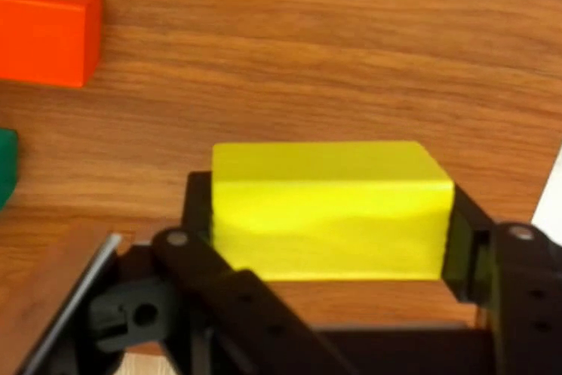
The yellow block at (332,210) width?
Roughly 3.7 centimeters
Can you tell how far the yellow block at (332,210) is from the camera?
Roughly 14.1 centimeters
What does the yellow block at (332,210) measure lengthwise?
Roughly 6.1 centimeters
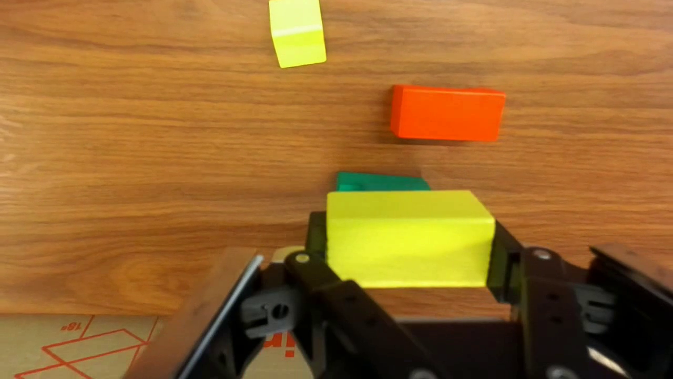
Can you tell how far the yellow block at (410,237) is from the camera?
Roughly 14.2 centimeters
